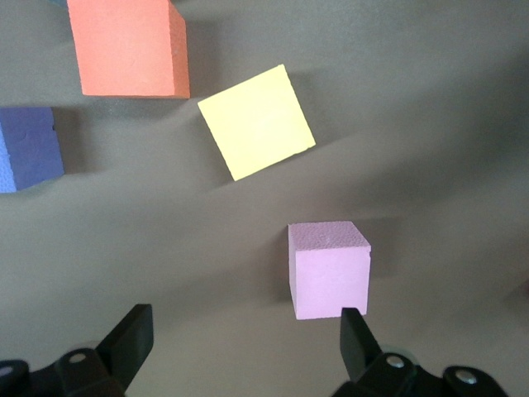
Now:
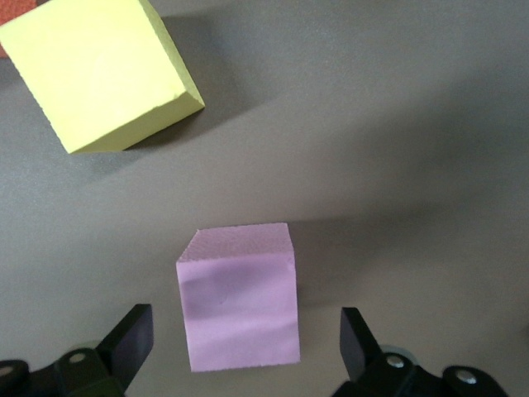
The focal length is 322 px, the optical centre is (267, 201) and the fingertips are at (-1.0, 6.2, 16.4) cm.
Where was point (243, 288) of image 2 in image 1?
[335, 267]
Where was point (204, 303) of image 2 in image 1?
[310, 276]
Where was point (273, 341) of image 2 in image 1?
[350, 301]
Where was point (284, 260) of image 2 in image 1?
[364, 251]
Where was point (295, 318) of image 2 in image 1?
[366, 287]
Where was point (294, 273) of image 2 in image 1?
[369, 259]
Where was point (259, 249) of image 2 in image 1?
[347, 243]
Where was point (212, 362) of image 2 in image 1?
[310, 314]
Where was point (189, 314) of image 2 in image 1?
[299, 283]
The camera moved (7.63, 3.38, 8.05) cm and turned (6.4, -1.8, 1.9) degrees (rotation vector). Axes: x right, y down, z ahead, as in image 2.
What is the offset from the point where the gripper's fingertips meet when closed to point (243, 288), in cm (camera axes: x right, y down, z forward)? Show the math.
Same point in image 1: (335, 267)
Lens distortion: small
Without the rotation = (335, 267) rotated by (-6.4, 1.8, -1.9) degrees = (351, 304)
Shift in x = 351 - 243 = 108 px
Pixels from centre = 351 - 267 = 84 px
Depth = (focal length * move right - pixels from centre * move ahead) / shift = (322 * 7.63 - 84 * 8.05) / 108 = (2456.86 - 676.2) / 108 = 1780.66 / 108 = 16.5 cm
Right of the camera = (x - centre x) * depth / focal length = (243 - 267) * 16.5 / 322 = -1.2 cm
Down from the camera = (y - centre y) * depth / focal length = (288 - 201) * 16.5 / 322 = 4.5 cm
From the fingertips = (right, down, depth) - fingertips = (-1.2, 4.5, 16.5) - (-1.0, 6.2, 16.4) = (-0.2, -1.7, 0.1) cm
Between the fingers? maybe
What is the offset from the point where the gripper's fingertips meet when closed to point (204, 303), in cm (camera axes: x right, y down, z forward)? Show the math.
Same point in image 1: (310, 276)
Lens distortion: small
Without the rotation = (310, 276) rotated by (-6.4, 1.8, -1.9) degrees = (325, 314)
Shift in x = 325 - 204 = 121 px
Pixels from centre = 325 - 267 = 58 px
Depth = (focal length * move right - pixels from centre * move ahead) / shift = (322 * 7.63 - 58 * 8.05) / 121 = (2456.86 - 466.9) / 121 = 1989.96 / 121 = 16.4 cm
Right of the camera = (x - centre x) * depth / focal length = (204 - 267) * 16.4 / 322 = -3.2 cm
Down from the camera = (y - centre y) * depth / focal length = (303 - 201) * 16.4 / 322 = 5.2 cm
From the fingertips = (right, down, depth) - fingertips = (-3.2, 5.2, 16.4) - (-1.0, 6.2, 16.4) = (-2.2, -1.0, 0.0) cm
Between the fingers? maybe
